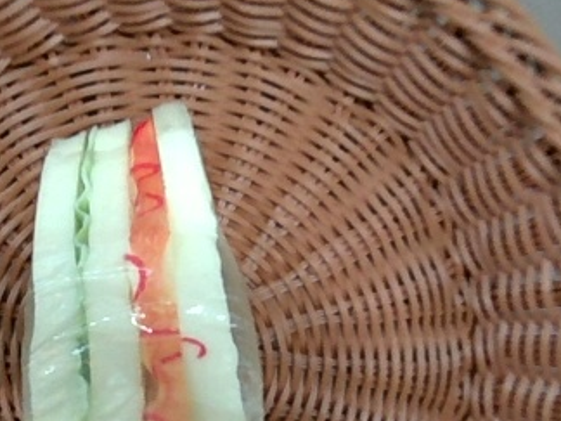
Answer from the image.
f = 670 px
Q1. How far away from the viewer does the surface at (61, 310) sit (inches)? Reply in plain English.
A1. From where the picture was taken, the surface at (61, 310) is about 6.2 inches away.

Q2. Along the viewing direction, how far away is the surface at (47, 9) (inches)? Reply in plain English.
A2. Looking through the camera, the surface at (47, 9) is about 8.4 inches away.

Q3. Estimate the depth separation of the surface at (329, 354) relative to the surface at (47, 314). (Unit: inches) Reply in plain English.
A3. The additional distance from the camera to the surface at (329, 354), beyond the surface at (47, 314), is 3.2 inches.

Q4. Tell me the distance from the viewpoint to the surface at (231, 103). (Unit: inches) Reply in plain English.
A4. The distance between the lens and the surface at (231, 103) is 9.3 inches.

